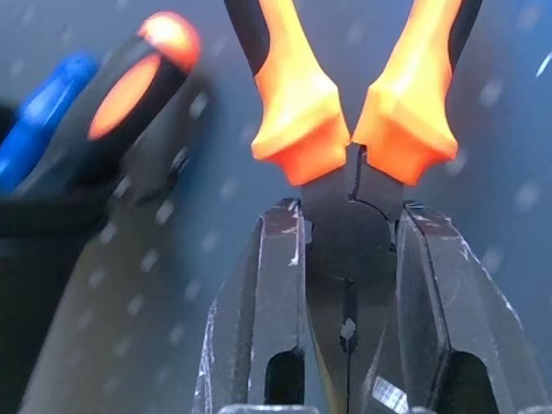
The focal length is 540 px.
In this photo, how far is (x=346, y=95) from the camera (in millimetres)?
184

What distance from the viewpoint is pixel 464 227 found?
0.561 ft

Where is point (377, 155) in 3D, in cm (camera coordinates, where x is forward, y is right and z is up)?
(11.0, 2.1, 1.1)

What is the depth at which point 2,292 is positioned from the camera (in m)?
0.158

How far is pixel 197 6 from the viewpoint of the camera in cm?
20.4

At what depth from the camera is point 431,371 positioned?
85 mm

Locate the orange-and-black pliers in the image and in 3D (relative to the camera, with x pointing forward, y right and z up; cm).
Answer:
(410, 110), at (10.2, 2.6, 1.9)

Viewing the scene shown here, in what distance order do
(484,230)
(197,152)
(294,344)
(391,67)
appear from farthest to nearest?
(197,152) → (484,230) → (391,67) → (294,344)

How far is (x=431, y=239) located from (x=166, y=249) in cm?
15.3

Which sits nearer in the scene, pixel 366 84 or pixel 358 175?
pixel 358 175

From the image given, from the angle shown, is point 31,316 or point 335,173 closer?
point 335,173

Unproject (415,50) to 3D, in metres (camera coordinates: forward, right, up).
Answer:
(0.102, 0.027, 0.030)

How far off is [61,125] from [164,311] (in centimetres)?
9.8

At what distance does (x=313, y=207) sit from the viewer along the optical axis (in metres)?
0.115

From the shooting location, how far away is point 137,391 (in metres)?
0.261

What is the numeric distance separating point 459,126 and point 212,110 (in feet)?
0.307

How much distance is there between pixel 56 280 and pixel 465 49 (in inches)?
5.85

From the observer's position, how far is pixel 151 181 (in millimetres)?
230
